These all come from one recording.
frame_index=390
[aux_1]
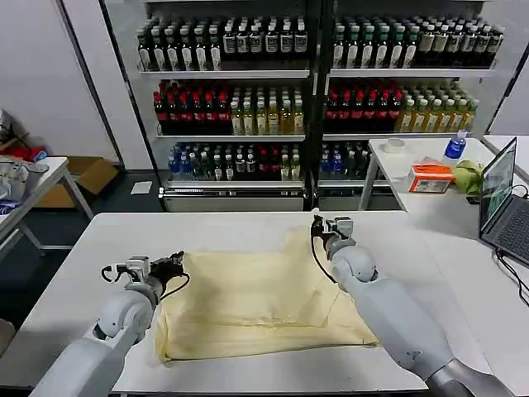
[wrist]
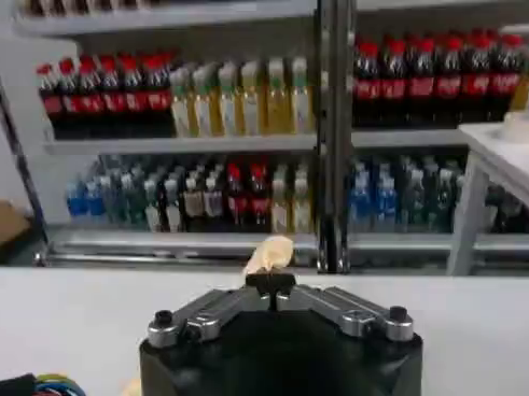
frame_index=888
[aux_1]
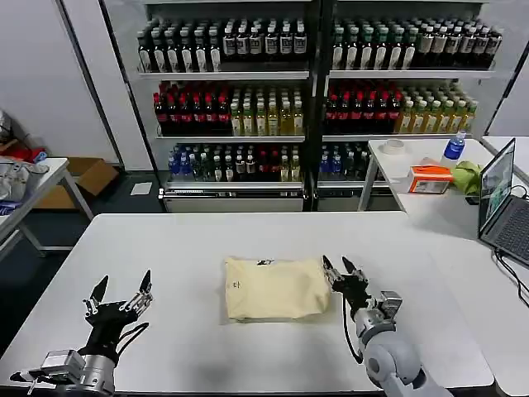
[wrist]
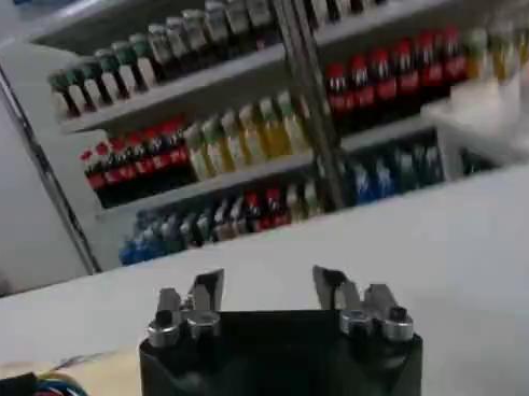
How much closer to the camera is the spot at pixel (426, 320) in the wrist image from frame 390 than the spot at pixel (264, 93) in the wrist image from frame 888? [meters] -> 1.231 meters
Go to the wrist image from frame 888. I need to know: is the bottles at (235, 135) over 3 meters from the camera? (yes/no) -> No
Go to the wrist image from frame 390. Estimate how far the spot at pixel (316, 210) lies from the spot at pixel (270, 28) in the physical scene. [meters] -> Roughly 0.652 meters
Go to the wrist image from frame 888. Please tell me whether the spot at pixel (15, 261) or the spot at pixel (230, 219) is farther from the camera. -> The spot at pixel (15, 261)
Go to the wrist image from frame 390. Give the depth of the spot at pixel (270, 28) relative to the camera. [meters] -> Roughly 1.248 meters
